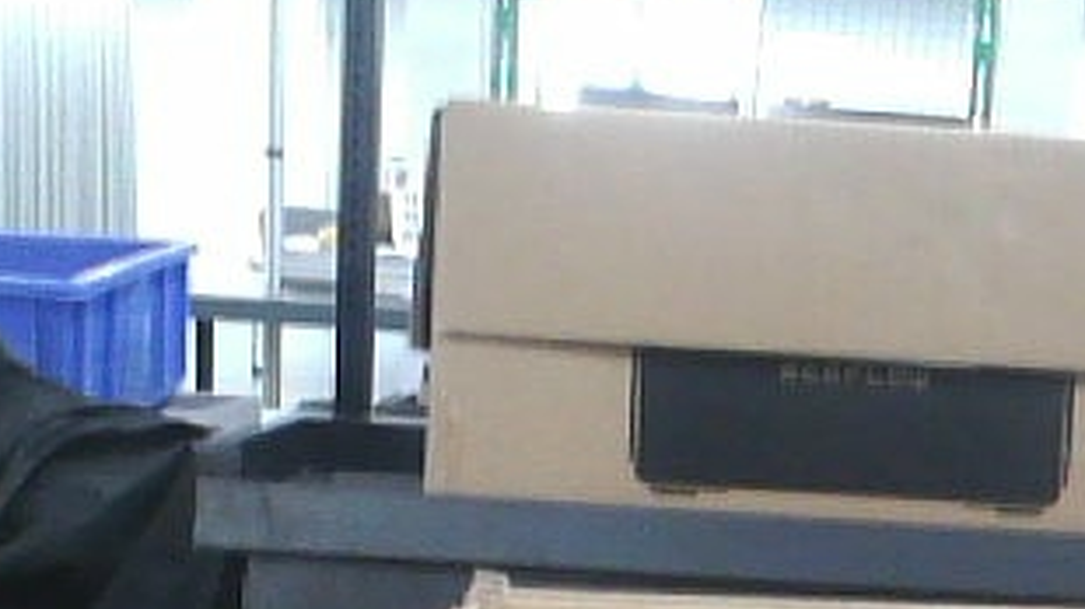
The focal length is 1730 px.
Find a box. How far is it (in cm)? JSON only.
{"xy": [694, 309], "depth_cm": 94.6}
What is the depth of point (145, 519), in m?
0.982
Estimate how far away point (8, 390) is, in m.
1.007
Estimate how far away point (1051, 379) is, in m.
0.966
